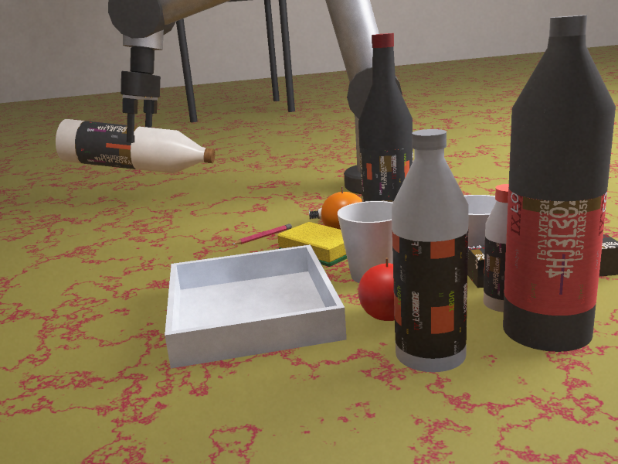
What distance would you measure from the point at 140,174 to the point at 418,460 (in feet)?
3.83

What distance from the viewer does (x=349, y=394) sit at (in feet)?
1.77

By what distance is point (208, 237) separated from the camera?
973 mm

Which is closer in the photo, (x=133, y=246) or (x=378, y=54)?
(x=378, y=54)

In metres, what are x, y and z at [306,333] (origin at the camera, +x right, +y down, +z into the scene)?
(-0.003, 0.107, 0.619)

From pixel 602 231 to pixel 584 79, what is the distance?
0.476 ft

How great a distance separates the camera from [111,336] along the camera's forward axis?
2.223ft

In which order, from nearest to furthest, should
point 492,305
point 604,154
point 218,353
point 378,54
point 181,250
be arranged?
point 604,154 < point 218,353 < point 492,305 < point 378,54 < point 181,250

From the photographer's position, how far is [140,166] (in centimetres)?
118.7

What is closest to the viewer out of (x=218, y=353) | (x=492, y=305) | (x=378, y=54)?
(x=218, y=353)

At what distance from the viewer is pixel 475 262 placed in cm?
72.1

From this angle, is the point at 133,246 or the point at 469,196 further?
the point at 133,246

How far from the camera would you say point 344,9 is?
1.05 metres

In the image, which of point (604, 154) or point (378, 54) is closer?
point (604, 154)

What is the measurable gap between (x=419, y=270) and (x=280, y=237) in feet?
1.24

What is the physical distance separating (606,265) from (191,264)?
1.718 feet

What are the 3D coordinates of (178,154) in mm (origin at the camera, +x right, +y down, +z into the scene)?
(-259, -155, 1168)

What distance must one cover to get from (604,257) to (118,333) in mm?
591

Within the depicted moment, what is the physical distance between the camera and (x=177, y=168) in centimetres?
118.8

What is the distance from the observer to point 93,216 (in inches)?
44.98

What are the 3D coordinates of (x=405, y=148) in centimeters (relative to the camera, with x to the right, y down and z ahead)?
(13.4, -11.5, 81.3)

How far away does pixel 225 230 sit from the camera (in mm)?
1000

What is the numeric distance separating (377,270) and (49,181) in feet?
3.60
